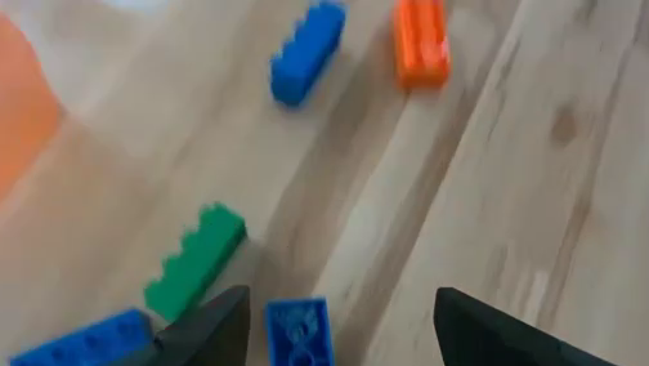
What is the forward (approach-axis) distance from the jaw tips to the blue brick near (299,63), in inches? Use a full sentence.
The forward distance from the fingertips along the tool axis to the blue brick near (299,63) is 6.9 inches.
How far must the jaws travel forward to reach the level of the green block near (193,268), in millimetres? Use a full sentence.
Measured along the approach axis, the fingertips are short of the green block near (193,268) by 103 millimetres.
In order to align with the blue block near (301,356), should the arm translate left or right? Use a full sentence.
For alignment with the blue block near (301,356), the direction of travel is left.
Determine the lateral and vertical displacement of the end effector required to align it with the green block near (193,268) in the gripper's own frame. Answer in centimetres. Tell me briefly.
The gripper should go 7.3 centimetres left and 3.6 centimetres down.
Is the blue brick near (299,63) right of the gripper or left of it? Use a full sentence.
Compared with the jaws, the blue brick near (299,63) is off to the left.
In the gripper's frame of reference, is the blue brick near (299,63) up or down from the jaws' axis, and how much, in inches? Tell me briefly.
You'd move 2.6 inches up.
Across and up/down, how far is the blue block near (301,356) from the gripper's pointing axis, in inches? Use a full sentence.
It's 0.6 inches left and 3.2 inches down in the gripper's frame.
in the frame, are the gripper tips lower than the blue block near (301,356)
No.
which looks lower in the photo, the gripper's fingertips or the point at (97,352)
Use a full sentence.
The point at (97,352) is lower in the photo.
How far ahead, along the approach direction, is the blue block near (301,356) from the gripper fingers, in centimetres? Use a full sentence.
Only counting the approach direction, the blue block near (301,356) is forward of the fingertip plane by 8.9 centimetres.
